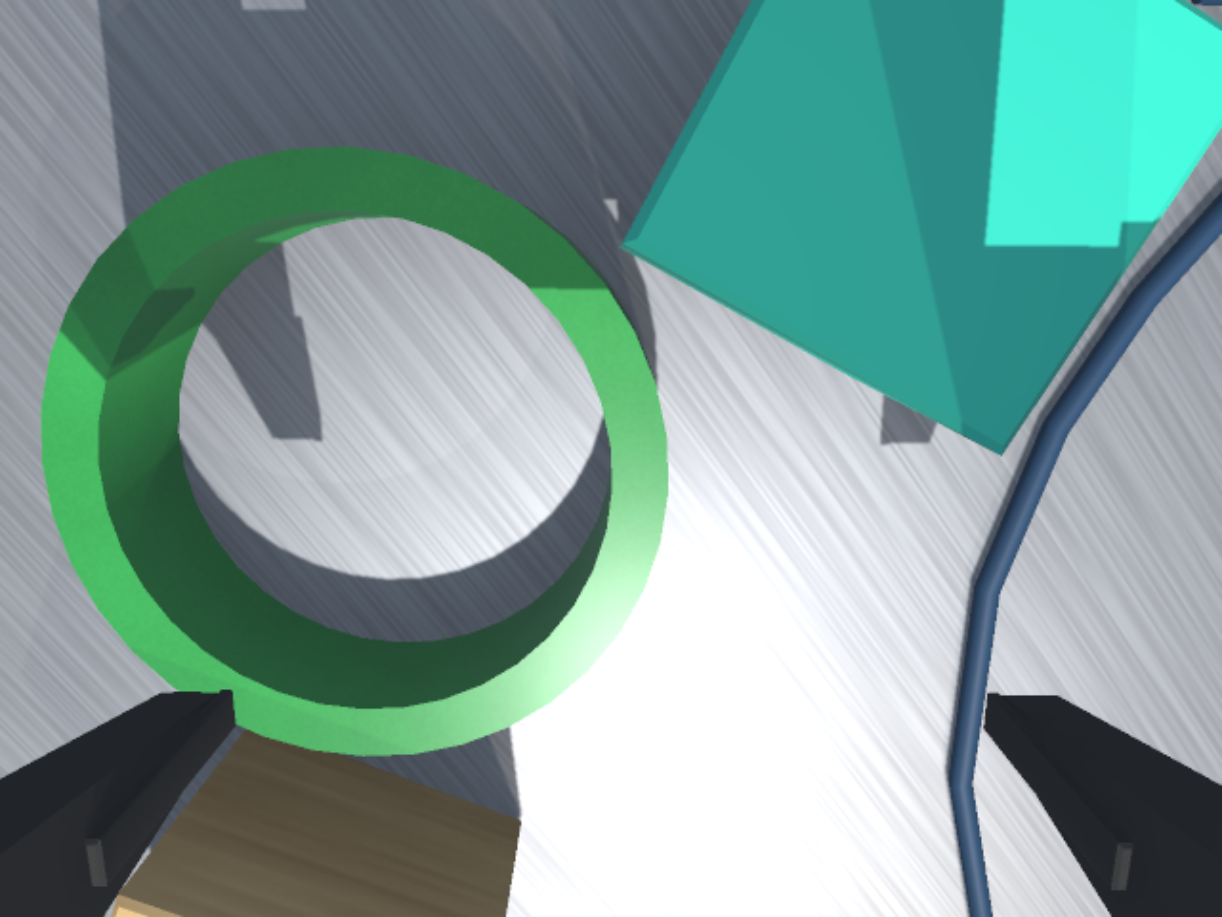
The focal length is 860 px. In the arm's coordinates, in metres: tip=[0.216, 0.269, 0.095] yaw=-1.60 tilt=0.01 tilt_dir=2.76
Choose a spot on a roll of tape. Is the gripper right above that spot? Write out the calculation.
Roll of tape: pixel (170, 543)
Going straight down, the gripper lands at: (610, 626)
Offset right in the picture: about -0.073 m
Offset up in the picture: about 0.009 m
Picture right, in the arm's axes = (cos(yaw), sin(yaw)) = (cos(-1.60), sin(-1.60)) = (-0.029, -1.000)
Picture up, in the arm's axes = (-sin(yaw), cos(yaw)) = (1.000, -0.029)
Move = offset right * picture right + offset up * picture up = -0.073 * (-0.029, -1.000) + 0.009 * (1.000, -0.029) = (0.011, 0.073) m
Target = tip + move = (0.216, 0.269) + (0.011, 0.073) = (0.227, 0.342) m
Distance to move = sqrt(0.011^2 + 0.073^2) = 0.074 m
Lined up (within 0.02 m)? 0.074 >= 0.02, so no
